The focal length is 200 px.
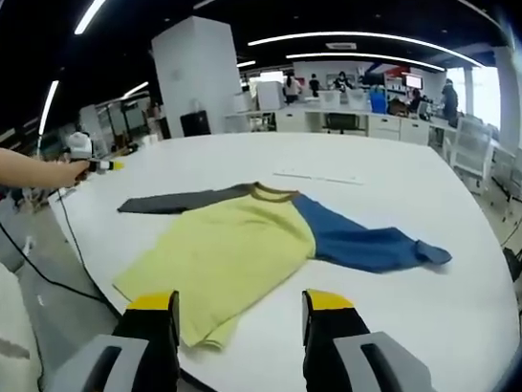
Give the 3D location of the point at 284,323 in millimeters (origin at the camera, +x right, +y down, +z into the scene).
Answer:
(35, 169, 230)

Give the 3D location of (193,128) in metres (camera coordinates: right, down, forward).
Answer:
(-0.964, -0.996, 2.730)

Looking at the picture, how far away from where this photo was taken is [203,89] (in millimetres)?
2670

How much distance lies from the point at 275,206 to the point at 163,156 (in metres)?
0.916

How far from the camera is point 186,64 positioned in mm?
2535

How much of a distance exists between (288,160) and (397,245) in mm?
515

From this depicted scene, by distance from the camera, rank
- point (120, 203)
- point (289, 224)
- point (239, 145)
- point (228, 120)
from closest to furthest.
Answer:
point (289, 224), point (120, 203), point (239, 145), point (228, 120)

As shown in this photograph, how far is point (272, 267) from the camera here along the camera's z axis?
0.316 m

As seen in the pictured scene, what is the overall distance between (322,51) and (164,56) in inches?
207.49

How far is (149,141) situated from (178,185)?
47.12 inches

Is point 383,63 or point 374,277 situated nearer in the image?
point 374,277

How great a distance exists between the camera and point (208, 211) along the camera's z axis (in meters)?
0.492

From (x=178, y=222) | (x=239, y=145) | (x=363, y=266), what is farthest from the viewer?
(x=239, y=145)

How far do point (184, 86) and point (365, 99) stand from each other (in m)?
2.642

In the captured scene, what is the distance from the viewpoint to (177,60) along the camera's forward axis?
254.3cm

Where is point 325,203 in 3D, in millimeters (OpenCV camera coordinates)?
(157, 19, 475)

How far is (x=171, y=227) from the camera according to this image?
45.2cm

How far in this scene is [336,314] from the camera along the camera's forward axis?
0.078 meters

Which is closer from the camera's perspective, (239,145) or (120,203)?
(120,203)

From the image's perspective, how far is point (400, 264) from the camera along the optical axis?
0.907 feet

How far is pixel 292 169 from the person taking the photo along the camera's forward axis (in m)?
0.677

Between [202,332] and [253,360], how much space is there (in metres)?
0.076

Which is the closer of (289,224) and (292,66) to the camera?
(289,224)
